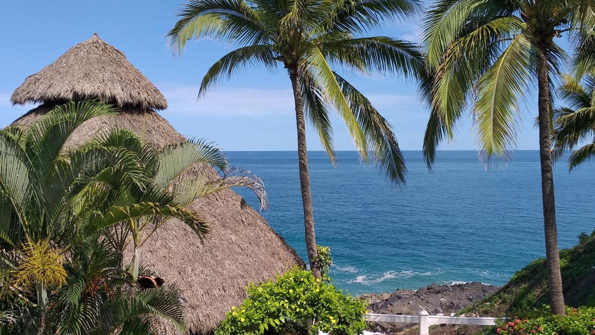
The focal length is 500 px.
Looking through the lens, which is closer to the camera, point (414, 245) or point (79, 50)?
point (79, 50)

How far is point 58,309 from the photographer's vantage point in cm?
611

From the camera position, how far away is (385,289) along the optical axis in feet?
89.3

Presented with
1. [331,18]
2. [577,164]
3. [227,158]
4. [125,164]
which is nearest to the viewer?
[125,164]

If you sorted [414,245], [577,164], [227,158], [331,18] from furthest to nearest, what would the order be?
[414,245] > [577,164] > [331,18] > [227,158]

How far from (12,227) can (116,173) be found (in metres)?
1.39

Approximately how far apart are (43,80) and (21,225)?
631 cm

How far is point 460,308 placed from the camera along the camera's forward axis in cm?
2166

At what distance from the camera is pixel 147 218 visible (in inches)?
277

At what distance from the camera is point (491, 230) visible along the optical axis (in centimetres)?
4397

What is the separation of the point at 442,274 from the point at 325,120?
842 inches

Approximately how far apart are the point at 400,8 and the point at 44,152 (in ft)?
24.2

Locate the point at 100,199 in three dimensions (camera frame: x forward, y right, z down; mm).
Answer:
(6073, -2366, 386)

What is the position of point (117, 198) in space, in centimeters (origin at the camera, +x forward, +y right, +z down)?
(606, -215, 36)

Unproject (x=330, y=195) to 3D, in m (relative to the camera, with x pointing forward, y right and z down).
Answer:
(70.34, 4.65, 3.97)

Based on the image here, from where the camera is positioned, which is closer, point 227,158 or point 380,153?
point 227,158

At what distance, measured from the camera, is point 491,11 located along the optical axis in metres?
8.83

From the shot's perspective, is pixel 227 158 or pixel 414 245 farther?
pixel 414 245

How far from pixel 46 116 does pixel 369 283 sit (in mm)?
24413

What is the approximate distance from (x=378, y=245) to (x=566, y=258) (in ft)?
63.4

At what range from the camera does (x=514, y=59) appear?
318 inches

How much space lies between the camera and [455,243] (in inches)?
1517

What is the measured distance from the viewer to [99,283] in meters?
6.57
